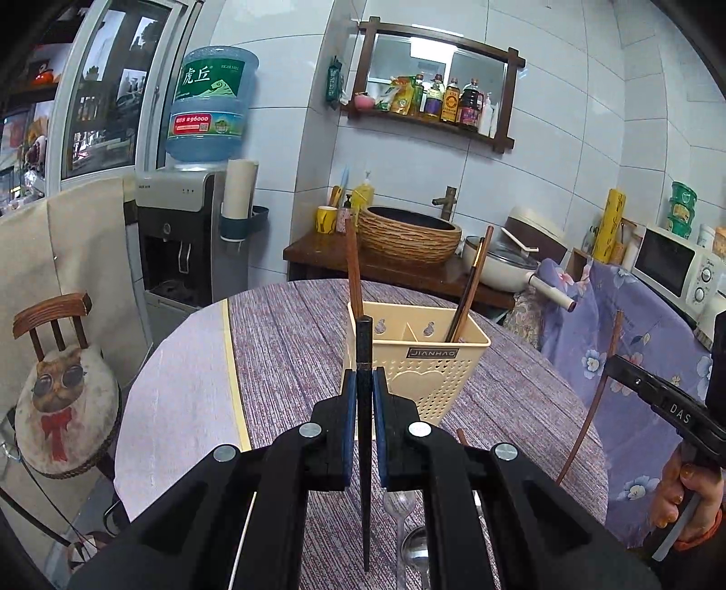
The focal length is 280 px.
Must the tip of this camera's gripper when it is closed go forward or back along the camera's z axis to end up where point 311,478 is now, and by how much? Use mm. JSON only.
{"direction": "back", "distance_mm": 68}

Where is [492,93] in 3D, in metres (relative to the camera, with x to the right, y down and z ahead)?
(0.581, -0.949, 0.881)

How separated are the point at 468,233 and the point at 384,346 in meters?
1.130

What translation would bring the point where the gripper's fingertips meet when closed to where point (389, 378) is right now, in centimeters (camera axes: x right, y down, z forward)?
(2.4, 3.5, 12.7)

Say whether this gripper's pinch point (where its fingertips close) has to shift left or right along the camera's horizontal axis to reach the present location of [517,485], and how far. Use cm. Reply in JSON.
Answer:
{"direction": "right", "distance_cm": 3.8}

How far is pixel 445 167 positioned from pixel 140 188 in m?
1.181

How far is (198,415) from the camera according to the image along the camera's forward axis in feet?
0.916

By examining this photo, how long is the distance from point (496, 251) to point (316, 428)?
0.897m

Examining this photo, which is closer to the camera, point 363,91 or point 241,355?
point 241,355

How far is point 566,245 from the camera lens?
0.950 metres

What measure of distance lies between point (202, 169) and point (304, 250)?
429 millimetres

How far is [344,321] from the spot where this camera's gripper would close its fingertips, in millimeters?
412

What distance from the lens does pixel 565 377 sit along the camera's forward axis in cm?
75.6

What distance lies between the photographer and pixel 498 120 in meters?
0.911

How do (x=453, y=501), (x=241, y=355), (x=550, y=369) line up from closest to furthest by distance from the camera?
(x=453, y=501)
(x=241, y=355)
(x=550, y=369)

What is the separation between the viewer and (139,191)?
595 millimetres

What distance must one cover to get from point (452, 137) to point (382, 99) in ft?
1.142

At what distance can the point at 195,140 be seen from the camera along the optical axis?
22.79 inches

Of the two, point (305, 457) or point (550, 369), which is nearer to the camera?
point (305, 457)

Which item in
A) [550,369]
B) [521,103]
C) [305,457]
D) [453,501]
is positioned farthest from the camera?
[521,103]

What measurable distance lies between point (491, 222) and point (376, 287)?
2.599ft

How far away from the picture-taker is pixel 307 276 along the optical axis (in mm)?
928

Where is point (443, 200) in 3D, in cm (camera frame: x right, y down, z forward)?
(32.5, -42.4, 104.9)

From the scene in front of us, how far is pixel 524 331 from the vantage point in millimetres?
847

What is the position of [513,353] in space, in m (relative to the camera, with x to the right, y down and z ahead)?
(0.326, 0.105, 0.536)

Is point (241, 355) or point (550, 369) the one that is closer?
point (241, 355)

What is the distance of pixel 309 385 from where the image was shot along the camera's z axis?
371mm
